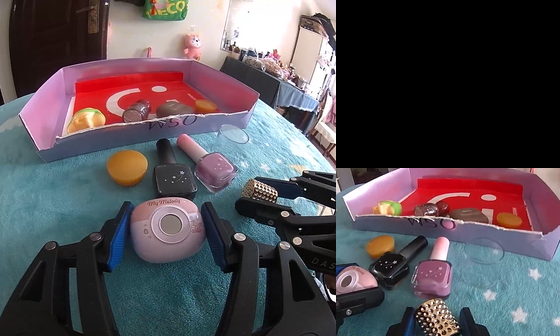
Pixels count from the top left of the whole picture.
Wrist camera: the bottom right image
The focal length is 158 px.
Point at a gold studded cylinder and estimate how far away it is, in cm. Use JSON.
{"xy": [438, 326], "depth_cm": 9.5}
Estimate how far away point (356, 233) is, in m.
0.242
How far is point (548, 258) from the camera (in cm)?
15.8
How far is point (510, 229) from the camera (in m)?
0.144
